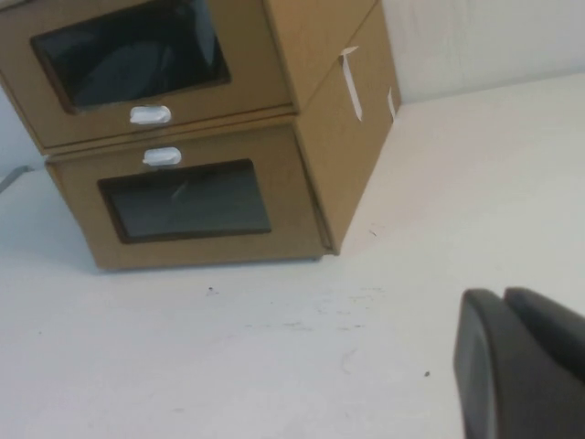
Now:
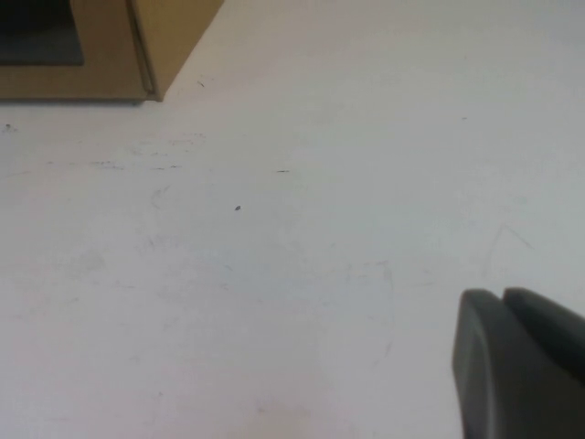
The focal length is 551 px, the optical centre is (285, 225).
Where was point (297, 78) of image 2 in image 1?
[468, 219]
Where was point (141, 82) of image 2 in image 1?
[320, 241]
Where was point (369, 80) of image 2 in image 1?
[547, 216]
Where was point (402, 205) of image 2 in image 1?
out of view
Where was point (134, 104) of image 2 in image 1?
[314, 259]
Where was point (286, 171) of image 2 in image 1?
hidden
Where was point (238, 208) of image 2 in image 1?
[427, 373]
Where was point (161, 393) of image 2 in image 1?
out of view
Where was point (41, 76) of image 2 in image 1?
[235, 241]
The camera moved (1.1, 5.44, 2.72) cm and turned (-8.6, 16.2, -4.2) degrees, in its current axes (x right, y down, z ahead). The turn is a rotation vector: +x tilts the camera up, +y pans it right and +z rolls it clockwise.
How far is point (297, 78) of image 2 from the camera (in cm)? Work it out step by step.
In image 1: (468, 219)
Lens distortion: small
Without the rotation = (468, 219) rotated by (8.6, -16.2, 4.2) degrees = (310, 145)
Shift in y = 145 - 78 = 67 px
Pixels from centre = 145 - 225 = -80 px
Depth = (focal length * move down - pixels from centre * move ahead) / shift = (551 * 5.44 - (-80) * 2.72) / 67 = (2997.44 - (-217.6)) / 67 = 3215.04 / 67 = 48.0 cm
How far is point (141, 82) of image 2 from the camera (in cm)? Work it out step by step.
In image 1: (320, 241)
Lens distortion: small
Without the rotation = (320, 241) rotated by (8.6, -16.2, 4.2) degrees = (164, 154)
Shift in y = 154 - 82 = 72 px
Pixels from centre = 154 - 225 = -71 px
Depth = (focal length * move down - pixels from centre * move ahead) / shift = (551 * 5.44 - (-71) * 2.72) / 72 = (2997.44 - (-193.12)) / 72 = 3190.56 / 72 = 44.3 cm
